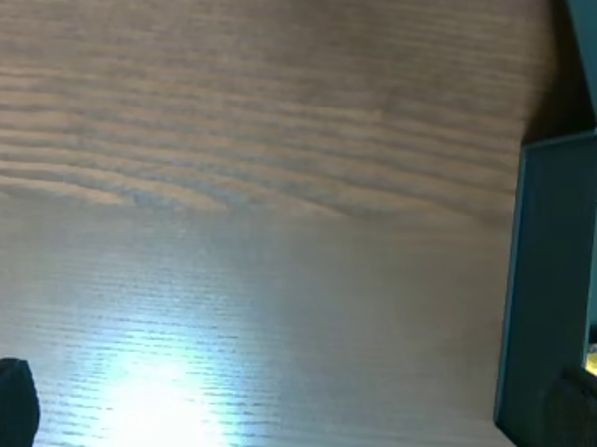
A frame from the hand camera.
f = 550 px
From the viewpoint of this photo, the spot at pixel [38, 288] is 338 millimetres away.
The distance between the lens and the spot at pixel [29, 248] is 336 millimetres.
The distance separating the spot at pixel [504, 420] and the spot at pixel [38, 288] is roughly 302 millimetres.
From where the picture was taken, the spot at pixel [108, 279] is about 341 millimetres away.
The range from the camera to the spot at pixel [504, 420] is 356 millimetres.
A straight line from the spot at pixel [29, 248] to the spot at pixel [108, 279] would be 51 millimetres long.
